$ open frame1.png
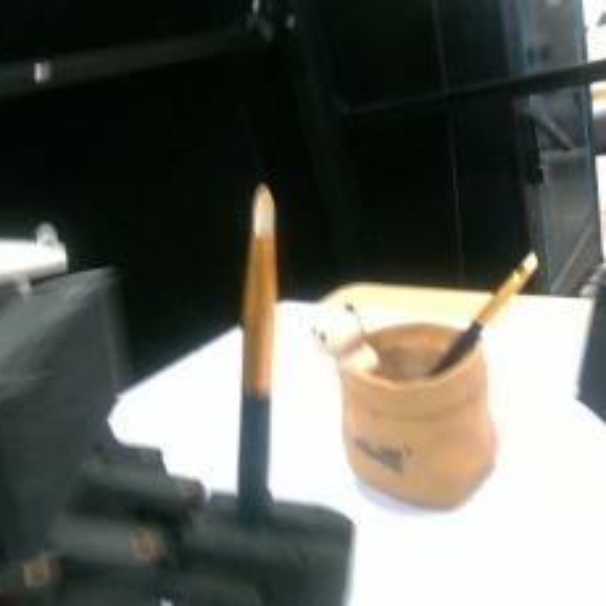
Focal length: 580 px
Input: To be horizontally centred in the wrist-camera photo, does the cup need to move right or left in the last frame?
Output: left
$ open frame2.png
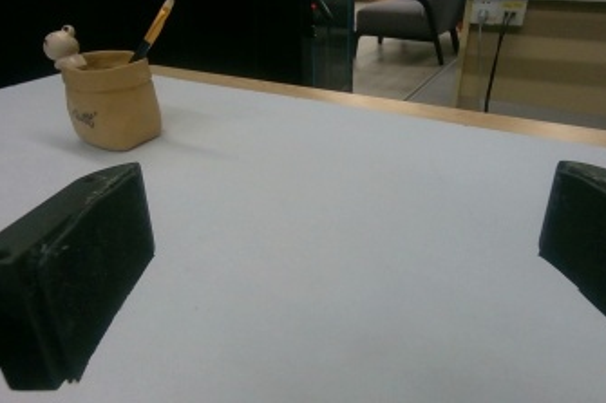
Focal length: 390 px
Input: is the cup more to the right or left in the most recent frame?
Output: left
